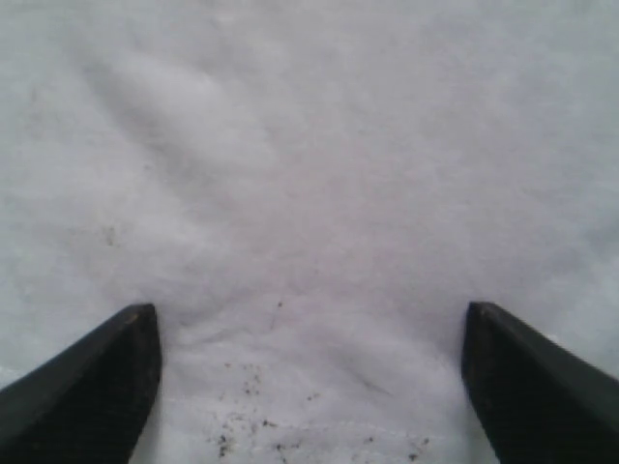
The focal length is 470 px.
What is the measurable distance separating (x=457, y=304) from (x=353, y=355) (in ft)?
0.10

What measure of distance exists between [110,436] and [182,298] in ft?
0.11

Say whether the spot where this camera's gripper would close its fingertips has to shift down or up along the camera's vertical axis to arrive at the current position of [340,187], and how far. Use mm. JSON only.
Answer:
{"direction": "up", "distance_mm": 37}

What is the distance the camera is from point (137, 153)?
11.4 centimetres

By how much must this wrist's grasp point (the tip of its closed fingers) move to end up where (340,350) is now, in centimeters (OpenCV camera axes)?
(0.7, 0.3, 0.0)

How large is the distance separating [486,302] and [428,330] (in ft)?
0.05

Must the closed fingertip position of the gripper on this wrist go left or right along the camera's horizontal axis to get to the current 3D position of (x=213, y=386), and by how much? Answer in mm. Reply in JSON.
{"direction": "left", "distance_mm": 26}

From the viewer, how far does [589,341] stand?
0.12 meters

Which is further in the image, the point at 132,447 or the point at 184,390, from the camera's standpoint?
the point at 184,390

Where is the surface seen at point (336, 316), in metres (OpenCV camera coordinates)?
(0.007, 0.026, 0.119)

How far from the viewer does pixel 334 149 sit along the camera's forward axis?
4.45 inches

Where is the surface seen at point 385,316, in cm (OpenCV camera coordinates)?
(1.9, 2.7, 11.9)

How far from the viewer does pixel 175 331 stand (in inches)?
4.73

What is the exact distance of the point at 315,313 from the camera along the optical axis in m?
0.12

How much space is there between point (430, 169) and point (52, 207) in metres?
0.09

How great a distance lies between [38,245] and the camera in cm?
11.6

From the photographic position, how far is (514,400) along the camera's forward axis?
95 mm

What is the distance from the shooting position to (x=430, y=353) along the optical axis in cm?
12.0

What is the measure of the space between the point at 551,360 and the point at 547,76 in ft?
0.21

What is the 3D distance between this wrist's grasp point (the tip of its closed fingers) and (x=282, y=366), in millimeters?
12

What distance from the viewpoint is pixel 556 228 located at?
11.6cm

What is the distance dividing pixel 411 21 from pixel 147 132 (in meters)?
0.07

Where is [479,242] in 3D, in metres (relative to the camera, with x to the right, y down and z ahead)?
(0.042, 0.008, 0.116)
